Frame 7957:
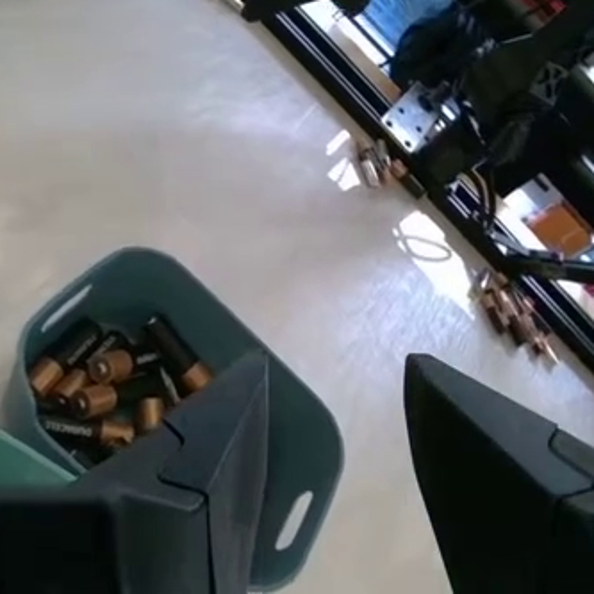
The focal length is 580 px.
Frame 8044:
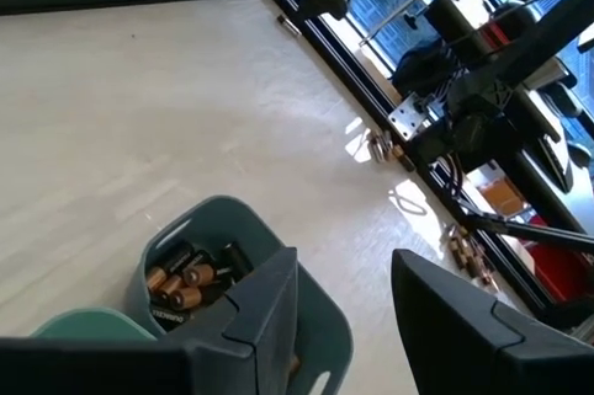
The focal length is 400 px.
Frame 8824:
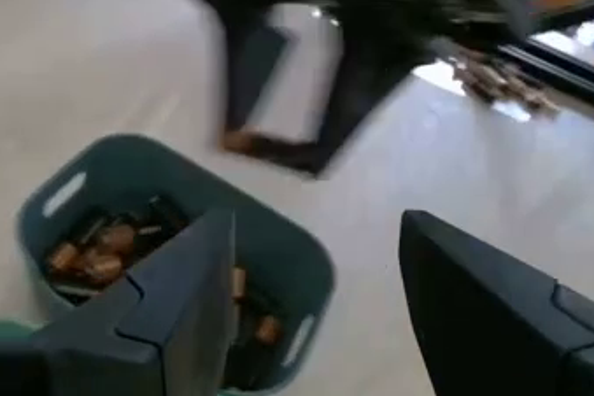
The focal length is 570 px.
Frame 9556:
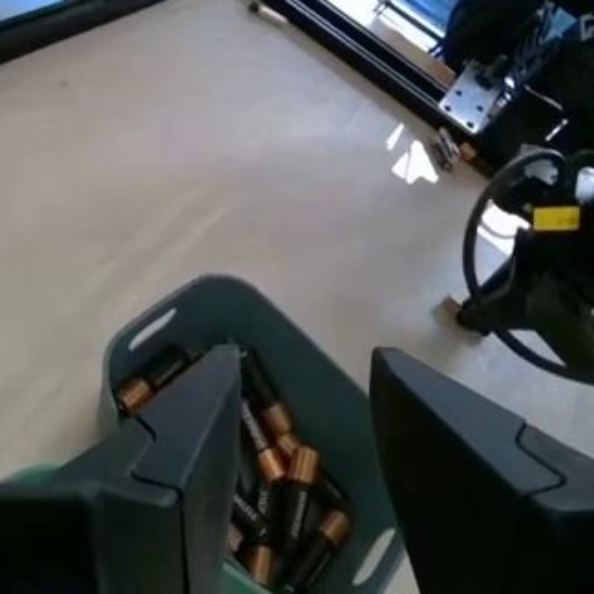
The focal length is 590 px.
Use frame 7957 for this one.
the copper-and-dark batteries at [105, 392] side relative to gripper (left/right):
left
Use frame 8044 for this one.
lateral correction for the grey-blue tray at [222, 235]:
left
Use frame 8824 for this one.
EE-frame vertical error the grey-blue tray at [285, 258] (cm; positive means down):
12
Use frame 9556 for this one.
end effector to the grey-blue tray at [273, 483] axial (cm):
15
